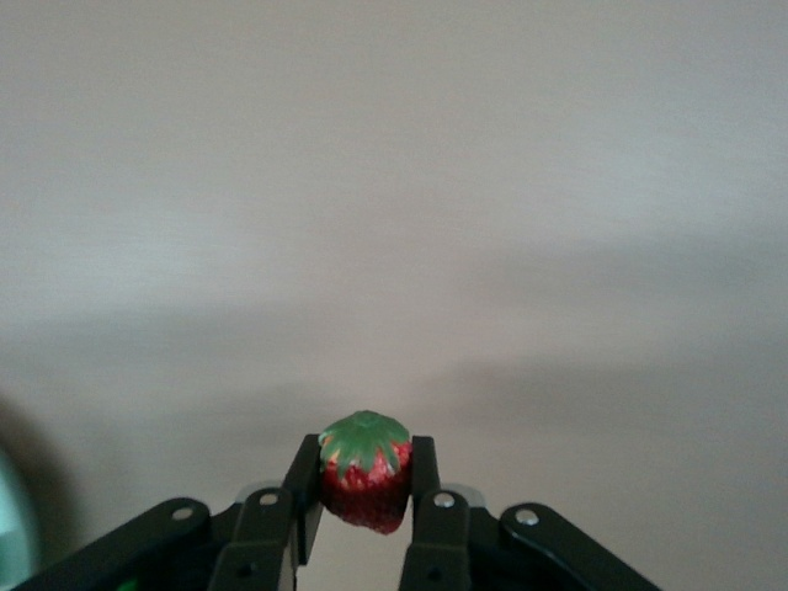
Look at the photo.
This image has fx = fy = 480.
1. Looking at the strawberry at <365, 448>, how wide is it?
about 1.0 in
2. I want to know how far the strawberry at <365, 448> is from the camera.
about 5.4 in
